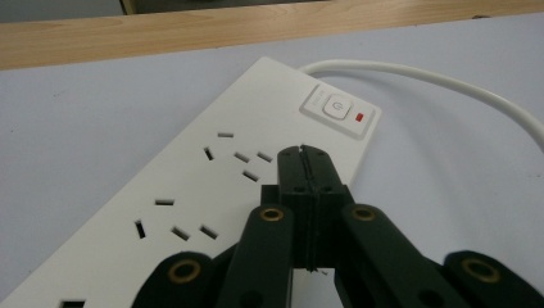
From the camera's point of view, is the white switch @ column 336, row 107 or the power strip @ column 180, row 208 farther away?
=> Ranking the power strip @ column 180, row 208 and the white switch @ column 336, row 107 by depth, the farther comes out as the white switch.
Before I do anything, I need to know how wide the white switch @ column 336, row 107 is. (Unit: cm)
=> Measured across, the white switch @ column 336, row 107 comes to 1.3 cm.
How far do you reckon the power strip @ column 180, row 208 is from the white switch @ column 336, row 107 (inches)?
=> The power strip @ column 180, row 208 and the white switch @ column 336, row 107 sit about 3.9 in from each other.
